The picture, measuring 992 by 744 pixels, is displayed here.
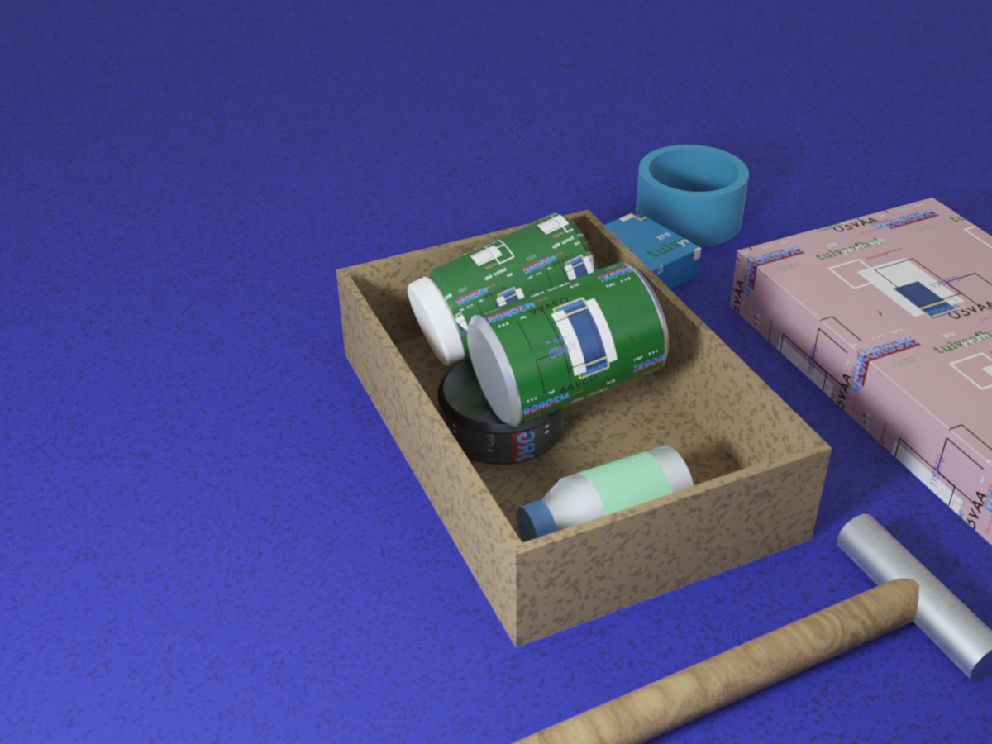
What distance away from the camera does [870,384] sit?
788 mm

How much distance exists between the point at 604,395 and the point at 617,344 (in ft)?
0.381

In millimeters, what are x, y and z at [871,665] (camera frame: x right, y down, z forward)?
(207, 162, 650)

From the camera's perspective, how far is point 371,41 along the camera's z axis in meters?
1.348

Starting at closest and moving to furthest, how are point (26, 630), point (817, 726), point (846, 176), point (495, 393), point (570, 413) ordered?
point (817, 726) < point (26, 630) < point (495, 393) < point (570, 413) < point (846, 176)

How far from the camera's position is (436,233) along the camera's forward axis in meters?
1.014

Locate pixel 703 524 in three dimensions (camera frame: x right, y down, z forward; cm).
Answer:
(11.7, 8.6, 66.9)

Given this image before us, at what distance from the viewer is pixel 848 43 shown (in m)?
1.334

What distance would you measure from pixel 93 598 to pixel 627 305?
362 millimetres

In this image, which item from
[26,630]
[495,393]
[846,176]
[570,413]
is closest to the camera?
[26,630]

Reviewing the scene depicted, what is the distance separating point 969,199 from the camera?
1.054m

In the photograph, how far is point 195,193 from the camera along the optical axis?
3.521ft

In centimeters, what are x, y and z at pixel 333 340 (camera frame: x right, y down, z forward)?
(-12.3, -2.4, 89.3)

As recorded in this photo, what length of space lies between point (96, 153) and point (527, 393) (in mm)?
627

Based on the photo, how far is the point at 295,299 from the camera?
3.072 ft

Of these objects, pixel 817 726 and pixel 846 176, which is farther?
pixel 846 176

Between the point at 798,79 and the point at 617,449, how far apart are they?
0.641 m

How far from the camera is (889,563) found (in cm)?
67.7

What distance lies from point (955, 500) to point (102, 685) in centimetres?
51.9

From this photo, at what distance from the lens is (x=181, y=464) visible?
0.784 meters

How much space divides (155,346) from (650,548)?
42.7cm

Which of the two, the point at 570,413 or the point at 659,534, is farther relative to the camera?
the point at 570,413

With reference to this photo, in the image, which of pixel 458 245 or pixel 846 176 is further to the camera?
pixel 846 176
